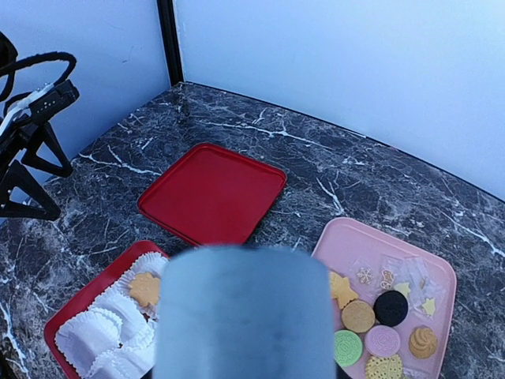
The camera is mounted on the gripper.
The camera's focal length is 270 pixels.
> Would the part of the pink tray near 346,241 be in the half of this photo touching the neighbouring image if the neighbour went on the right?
Yes.
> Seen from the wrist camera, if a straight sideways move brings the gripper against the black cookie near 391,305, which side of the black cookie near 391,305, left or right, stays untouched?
Right.
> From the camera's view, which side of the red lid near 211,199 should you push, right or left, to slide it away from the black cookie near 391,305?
Right.
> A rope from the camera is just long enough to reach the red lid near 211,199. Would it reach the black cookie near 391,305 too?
Yes.
